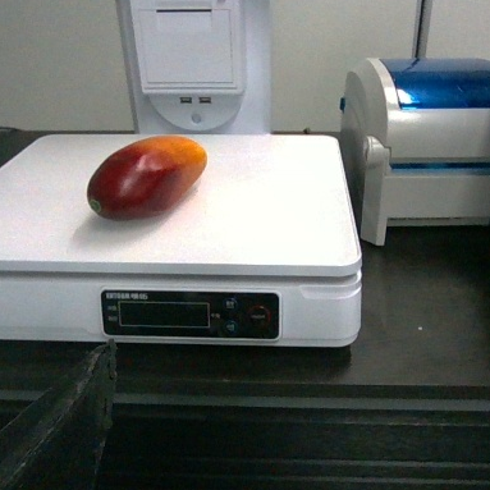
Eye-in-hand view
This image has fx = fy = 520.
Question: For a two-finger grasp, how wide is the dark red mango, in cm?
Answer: Roughly 6.3 cm

